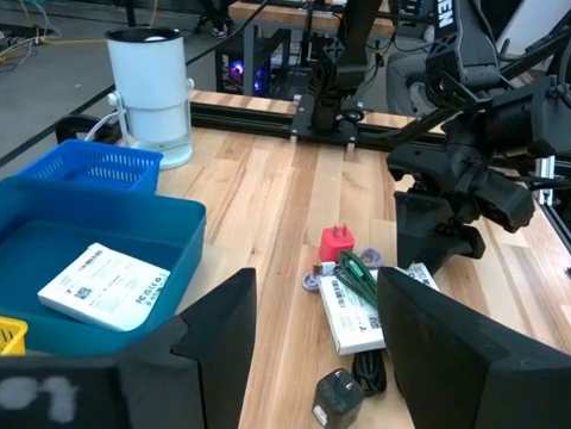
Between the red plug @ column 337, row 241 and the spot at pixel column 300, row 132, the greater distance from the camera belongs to the spot at pixel column 300, row 132.
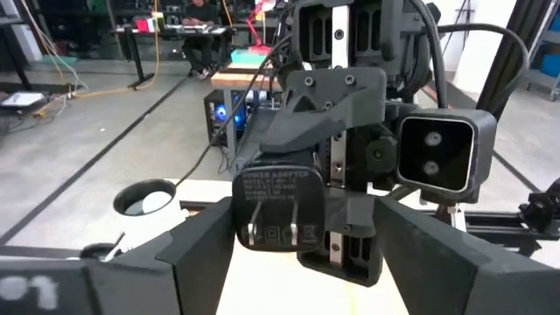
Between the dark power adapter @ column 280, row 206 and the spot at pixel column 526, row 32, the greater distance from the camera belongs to the spot at pixel column 526, row 32.
